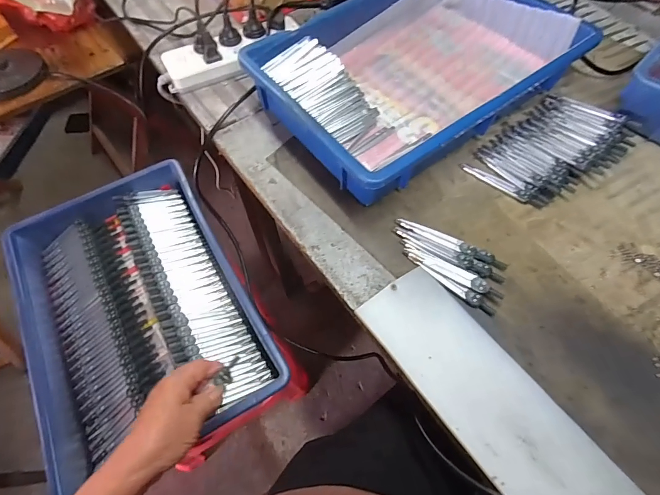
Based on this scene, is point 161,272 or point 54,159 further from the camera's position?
point 54,159

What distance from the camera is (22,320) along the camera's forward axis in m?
0.481

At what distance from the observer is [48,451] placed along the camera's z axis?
1.336ft

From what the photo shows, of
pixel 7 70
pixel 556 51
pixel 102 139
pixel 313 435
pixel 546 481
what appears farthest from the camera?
pixel 102 139

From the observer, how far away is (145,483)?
27.7 cm

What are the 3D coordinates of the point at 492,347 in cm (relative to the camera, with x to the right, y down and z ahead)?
(16.2, 9.9, 37.3)

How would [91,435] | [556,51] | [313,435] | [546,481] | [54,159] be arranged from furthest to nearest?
[54,159], [313,435], [556,51], [91,435], [546,481]

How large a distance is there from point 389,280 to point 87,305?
1.496ft

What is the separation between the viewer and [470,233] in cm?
44.8

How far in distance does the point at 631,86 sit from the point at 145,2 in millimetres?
794

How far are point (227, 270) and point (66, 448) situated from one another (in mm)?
283

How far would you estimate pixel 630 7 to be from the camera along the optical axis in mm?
661

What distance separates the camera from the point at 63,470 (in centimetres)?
41.2

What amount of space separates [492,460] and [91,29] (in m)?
1.030

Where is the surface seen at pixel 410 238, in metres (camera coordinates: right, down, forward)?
(0.094, -0.011, 0.433)

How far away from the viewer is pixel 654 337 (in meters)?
0.387

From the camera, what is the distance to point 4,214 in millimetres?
1186

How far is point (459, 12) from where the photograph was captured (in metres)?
0.613

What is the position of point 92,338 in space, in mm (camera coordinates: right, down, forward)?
(-346, 131, 519)

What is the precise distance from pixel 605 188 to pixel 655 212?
2.39 inches

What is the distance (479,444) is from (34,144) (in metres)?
1.600

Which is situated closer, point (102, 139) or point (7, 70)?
point (7, 70)

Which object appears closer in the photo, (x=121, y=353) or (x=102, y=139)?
(x=121, y=353)
